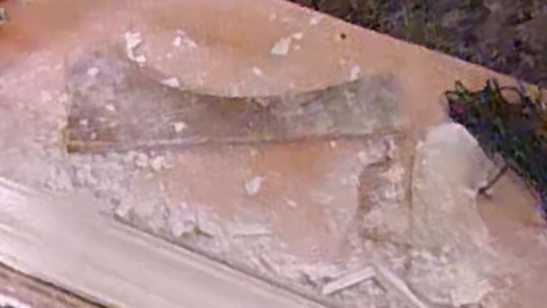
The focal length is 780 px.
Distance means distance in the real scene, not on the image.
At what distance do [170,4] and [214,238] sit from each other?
0.30 metres

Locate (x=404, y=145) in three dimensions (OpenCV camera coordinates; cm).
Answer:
(12.9, -0.8, 76.6)

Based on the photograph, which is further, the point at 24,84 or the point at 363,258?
the point at 24,84

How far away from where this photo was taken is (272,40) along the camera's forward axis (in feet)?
2.72

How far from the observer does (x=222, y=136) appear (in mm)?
766

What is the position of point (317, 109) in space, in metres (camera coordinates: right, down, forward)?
(0.045, -0.045, 0.783)

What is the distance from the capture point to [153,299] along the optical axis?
24.34 inches

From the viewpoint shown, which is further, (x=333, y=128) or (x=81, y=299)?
(x=333, y=128)

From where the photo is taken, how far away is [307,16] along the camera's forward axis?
2.805ft

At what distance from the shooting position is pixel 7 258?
0.64 metres

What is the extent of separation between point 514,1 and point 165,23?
702mm

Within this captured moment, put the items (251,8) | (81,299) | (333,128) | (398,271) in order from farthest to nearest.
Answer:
(251,8) > (333,128) > (398,271) > (81,299)

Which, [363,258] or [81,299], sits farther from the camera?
[363,258]

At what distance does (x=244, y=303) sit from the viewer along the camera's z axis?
62.2 cm

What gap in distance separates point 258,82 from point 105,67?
6.13 inches

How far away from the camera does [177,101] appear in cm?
77.8

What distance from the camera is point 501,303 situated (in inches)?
27.17

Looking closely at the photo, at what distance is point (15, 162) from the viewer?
73.9 centimetres

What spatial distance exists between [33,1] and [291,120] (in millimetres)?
328

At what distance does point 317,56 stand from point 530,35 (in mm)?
654

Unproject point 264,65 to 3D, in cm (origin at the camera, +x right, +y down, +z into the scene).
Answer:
(-0.9, -9.2, 81.2)

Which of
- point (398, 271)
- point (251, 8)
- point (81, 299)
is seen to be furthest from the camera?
point (251, 8)

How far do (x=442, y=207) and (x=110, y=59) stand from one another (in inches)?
14.43
